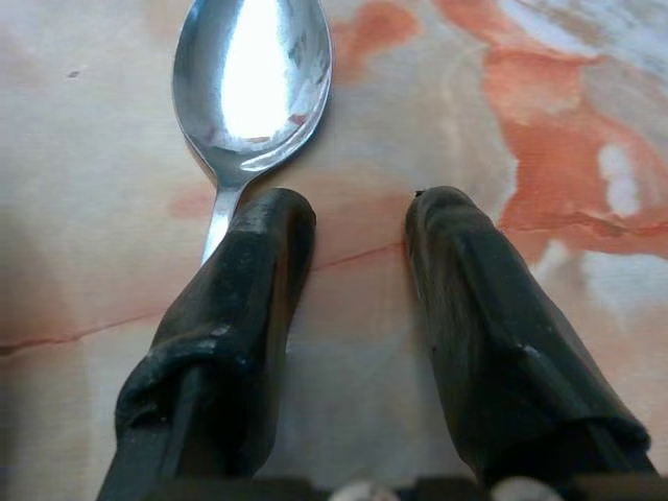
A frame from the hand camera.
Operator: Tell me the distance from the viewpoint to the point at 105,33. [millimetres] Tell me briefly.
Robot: The camera sees the point at 105,33 at a depth of 123 mm.
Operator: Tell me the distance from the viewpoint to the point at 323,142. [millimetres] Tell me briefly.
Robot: The camera sees the point at 323,142 at a depth of 115 mm.
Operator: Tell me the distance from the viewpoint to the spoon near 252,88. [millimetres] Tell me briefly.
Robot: The camera sees the spoon near 252,88 at a depth of 119 mm.
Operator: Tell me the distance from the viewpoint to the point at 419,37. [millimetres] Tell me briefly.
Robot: The camera sees the point at 419,37 at a depth of 139 mm.
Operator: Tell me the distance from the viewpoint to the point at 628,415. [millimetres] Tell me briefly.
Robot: The camera sees the point at 628,415 at a depth of 58 mm.
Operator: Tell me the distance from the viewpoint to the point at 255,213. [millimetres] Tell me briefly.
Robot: The camera sees the point at 255,213 at a depth of 91 mm.
